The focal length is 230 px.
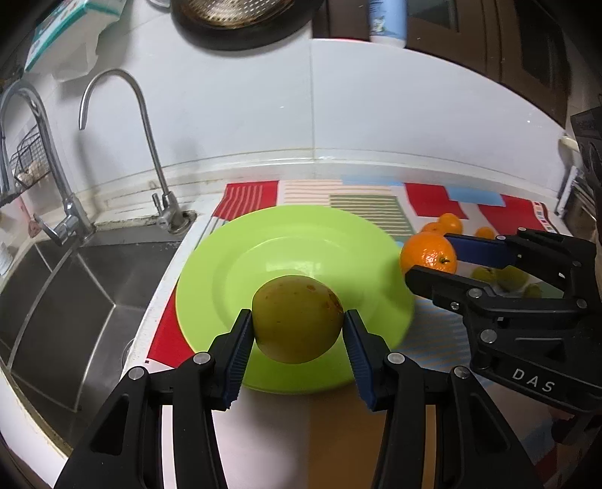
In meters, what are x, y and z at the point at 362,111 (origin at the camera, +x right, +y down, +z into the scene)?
(0.100, -0.222, 0.297)

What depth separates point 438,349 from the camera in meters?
0.16

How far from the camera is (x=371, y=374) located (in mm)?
72

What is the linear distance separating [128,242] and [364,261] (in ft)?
1.23

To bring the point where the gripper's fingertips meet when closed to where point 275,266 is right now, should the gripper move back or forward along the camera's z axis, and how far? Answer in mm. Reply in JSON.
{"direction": "forward", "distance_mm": 102}

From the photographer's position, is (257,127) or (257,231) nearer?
(257,231)

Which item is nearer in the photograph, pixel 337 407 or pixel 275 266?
pixel 337 407

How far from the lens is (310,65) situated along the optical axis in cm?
25.0

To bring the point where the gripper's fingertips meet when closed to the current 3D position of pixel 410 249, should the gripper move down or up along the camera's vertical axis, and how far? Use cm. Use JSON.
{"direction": "up", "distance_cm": 3.9}

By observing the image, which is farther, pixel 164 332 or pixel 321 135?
pixel 321 135

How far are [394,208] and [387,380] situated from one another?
11.34 inches

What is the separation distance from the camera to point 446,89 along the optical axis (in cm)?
24.5

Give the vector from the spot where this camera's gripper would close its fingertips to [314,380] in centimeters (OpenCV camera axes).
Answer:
(1.1, 4.7, 0.5)

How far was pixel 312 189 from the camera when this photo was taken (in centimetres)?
34.7

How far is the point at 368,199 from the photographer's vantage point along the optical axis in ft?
1.07

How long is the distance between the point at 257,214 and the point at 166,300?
0.483 feet

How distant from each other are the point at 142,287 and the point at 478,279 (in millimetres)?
540

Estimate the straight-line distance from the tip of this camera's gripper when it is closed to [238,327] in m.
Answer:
0.04

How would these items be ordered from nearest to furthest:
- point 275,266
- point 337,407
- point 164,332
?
point 337,407 < point 164,332 < point 275,266

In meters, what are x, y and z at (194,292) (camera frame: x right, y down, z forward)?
(-0.095, 0.034, 0.196)

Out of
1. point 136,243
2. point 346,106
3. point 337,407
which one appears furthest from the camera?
point 136,243

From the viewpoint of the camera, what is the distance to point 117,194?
1.238ft

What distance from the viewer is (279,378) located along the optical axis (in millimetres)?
138

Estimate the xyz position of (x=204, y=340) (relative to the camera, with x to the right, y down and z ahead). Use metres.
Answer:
(-0.072, 0.065, 0.158)

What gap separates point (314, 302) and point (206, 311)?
120 mm

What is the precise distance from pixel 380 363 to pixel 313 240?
0.19 m

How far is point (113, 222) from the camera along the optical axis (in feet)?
1.18
